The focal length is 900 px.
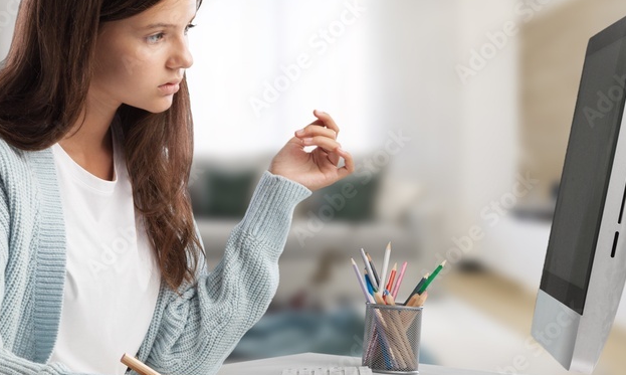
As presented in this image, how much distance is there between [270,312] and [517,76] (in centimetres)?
187

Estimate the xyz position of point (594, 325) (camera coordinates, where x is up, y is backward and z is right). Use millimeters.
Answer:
(-129, -868, 262)

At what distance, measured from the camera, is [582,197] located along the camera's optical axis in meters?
0.99

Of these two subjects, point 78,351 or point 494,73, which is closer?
point 78,351

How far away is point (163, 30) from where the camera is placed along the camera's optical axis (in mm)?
1030

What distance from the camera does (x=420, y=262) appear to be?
478cm

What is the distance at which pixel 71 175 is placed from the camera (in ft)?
3.53

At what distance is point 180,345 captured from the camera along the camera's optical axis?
1.12 m

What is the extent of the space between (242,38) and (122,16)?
384 centimetres

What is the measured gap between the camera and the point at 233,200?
473 centimetres

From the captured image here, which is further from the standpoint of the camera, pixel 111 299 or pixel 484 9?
pixel 484 9

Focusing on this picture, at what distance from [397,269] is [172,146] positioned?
374mm

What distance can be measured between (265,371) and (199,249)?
183 mm

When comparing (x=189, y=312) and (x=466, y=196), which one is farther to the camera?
(x=466, y=196)

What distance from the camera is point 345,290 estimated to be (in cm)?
486

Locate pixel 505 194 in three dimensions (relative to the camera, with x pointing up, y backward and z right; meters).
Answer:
(-0.04, -5.08, 1.06)

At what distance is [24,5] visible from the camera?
1.06 m

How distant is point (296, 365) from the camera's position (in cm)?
127

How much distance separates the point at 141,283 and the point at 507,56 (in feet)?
13.9

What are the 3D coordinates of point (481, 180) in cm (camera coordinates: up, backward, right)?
(4, -511, 93)

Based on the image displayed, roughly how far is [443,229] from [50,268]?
432 cm
